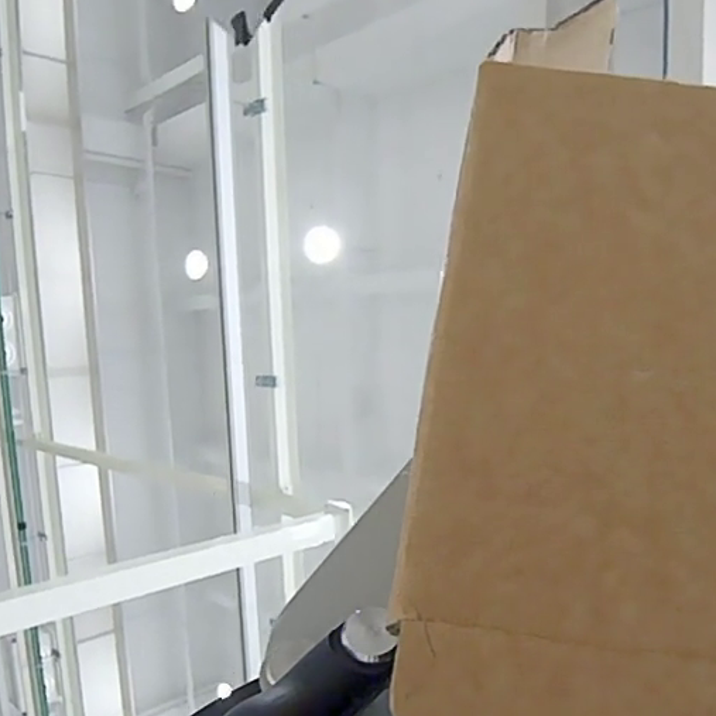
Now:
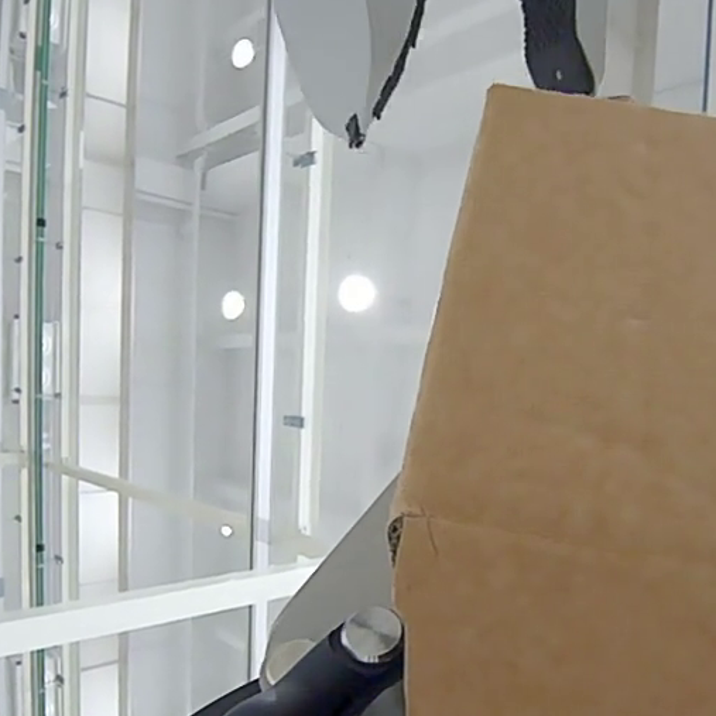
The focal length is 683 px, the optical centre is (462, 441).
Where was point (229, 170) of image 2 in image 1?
[180, 123]
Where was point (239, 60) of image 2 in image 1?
[180, 4]
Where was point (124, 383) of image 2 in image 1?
[90, 354]
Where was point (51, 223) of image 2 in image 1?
out of view
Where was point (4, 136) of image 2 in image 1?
out of view
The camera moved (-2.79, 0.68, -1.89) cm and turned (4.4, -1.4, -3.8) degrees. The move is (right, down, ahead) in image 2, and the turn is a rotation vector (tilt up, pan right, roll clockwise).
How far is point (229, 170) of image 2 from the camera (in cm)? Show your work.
Same point in image 1: (180, 123)
Lens distortion: small
With the camera's turn undone = (180, 123) rotated by (-4.4, 1.4, 3.8) degrees = (227, 171)
Shift in x = 227 - 229 = -2 px, too small to triangulate
Depth by eye ≈ 455.5 cm
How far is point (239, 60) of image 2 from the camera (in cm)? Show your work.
Same point in image 1: (180, 4)
Lens distortion: too large to triangulate
Depth by eye ≈ 429.4 cm
